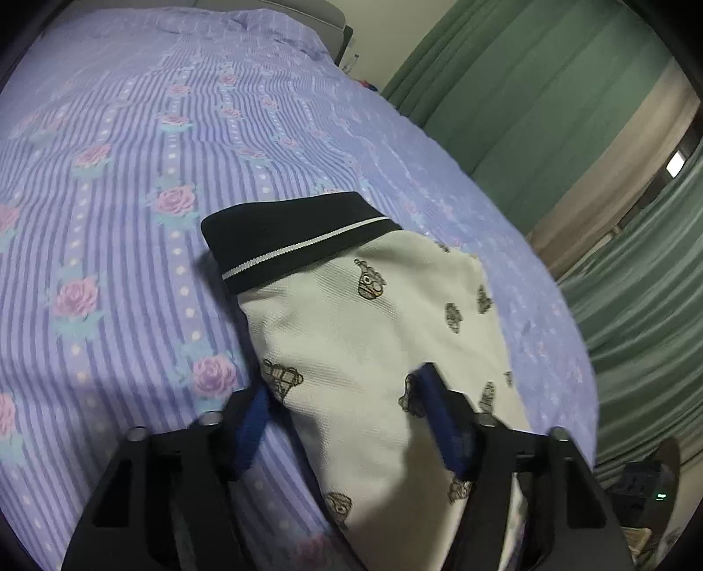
**Question:** Give me the range from the camera to the black waistband near [299, 237]. Round it.
**Answer:** about 12 centimeters

**Question:** Pick the farther one: the small white garment near [365, 325] or the point at [259, 141].
**Answer:** the point at [259, 141]

**Question:** The black waistband near [299, 237] is how far from the small white garment near [365, 325]? Round it.
**Answer:** about 5 centimeters

**Question:** The point at [327, 224] or the point at [206, 386], farther from camera?
**Answer:** the point at [327, 224]

**Question:** Figure out whether the point at [350, 132] or the point at [410, 514] is nearer the camera.
**Answer:** the point at [410, 514]

**Question:** Which is closer to where the photo was taken from, the point at [347, 72] or the point at [470, 86]?
**Answer:** the point at [470, 86]

**Question:** Please estimate how far the point at [470, 86] lies from the point at [410, 514]. Round it.
**Answer:** about 187 centimeters

